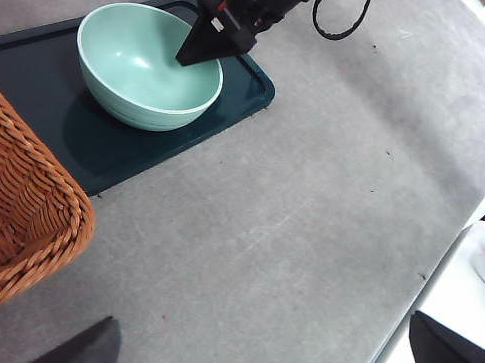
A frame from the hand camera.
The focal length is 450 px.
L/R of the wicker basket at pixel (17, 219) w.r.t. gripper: left
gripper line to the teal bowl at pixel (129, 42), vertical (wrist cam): 75 mm up
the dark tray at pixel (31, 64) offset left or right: 203 mm left
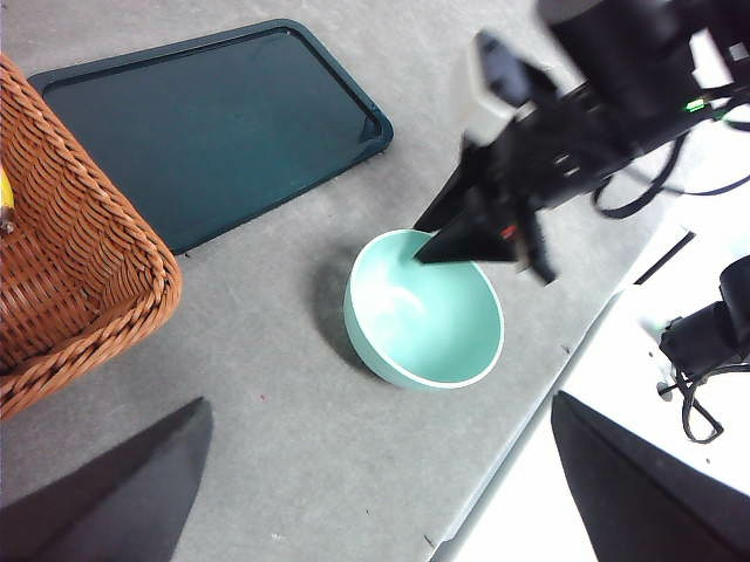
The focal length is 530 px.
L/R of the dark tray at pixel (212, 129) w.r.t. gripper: left
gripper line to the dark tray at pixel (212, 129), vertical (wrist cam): 37 mm up
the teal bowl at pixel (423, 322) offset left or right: 30 mm right
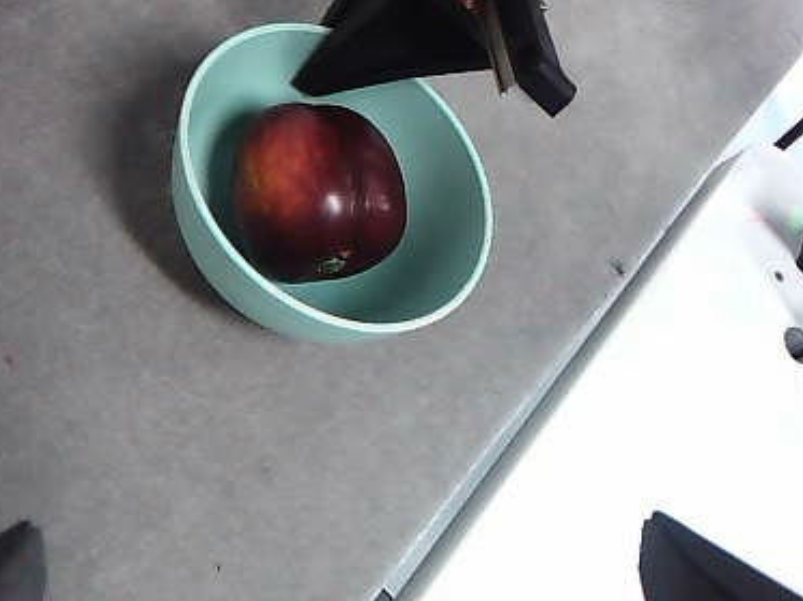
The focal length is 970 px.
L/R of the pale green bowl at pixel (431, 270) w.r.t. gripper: right
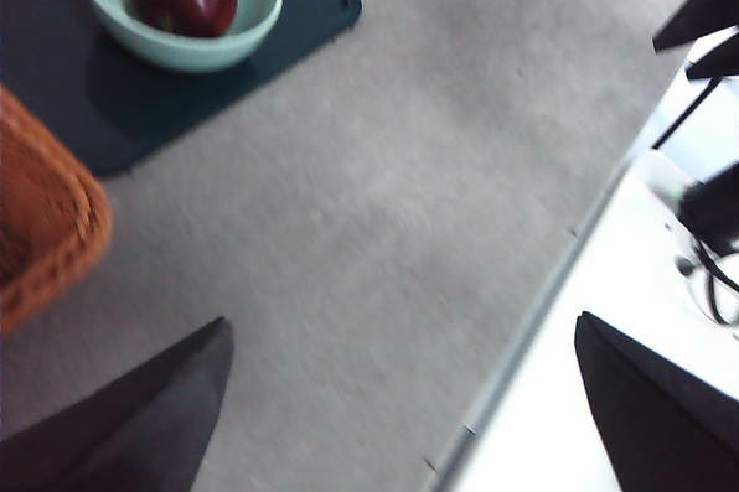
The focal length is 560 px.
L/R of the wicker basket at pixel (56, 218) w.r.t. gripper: left
